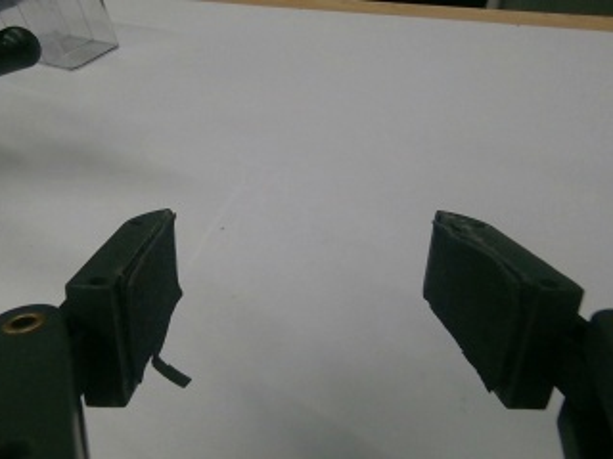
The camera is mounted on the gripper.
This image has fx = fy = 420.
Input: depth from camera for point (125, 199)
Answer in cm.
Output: about 22.3 centimeters
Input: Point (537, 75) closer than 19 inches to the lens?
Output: yes
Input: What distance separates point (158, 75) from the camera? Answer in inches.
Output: about 13.1 inches
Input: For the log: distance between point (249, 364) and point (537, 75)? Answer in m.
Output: about 0.265 meters
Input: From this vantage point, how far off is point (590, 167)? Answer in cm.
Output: about 21.7 centimeters
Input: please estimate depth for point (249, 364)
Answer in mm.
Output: about 152 millimeters
